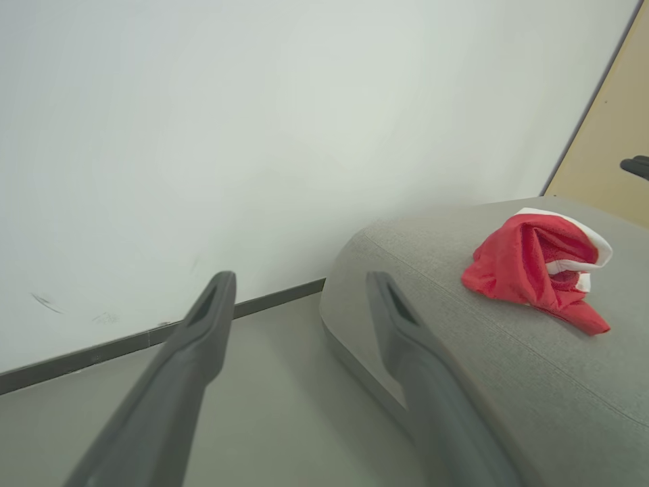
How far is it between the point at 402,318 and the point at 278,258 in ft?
2.38

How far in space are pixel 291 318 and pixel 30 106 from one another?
2.178 ft

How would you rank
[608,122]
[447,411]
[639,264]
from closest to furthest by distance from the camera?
[447,411] → [639,264] → [608,122]

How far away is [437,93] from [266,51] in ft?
1.60

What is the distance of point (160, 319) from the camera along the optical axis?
0.67 metres

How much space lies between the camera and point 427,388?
74 mm

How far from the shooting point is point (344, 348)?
0.66 metres

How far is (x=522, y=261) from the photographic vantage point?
1.426 ft

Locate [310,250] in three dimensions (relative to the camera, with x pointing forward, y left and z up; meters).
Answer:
(0.857, 0.035, -0.018)

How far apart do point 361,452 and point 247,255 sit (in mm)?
442

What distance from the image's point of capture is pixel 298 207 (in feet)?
2.49

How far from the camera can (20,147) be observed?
39.6 centimetres

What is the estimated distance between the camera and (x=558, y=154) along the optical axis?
1595mm

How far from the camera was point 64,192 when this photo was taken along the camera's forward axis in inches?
17.84

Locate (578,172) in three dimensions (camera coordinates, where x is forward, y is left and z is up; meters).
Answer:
(1.537, -1.169, 0.329)

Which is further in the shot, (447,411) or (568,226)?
(568,226)

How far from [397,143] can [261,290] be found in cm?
50.6

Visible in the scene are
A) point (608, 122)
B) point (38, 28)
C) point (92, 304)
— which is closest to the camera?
point (38, 28)

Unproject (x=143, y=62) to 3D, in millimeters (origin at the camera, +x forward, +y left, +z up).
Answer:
(437, 252, 253)

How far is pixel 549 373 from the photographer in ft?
1.32

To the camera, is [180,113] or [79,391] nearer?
[180,113]

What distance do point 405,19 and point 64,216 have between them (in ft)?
2.37
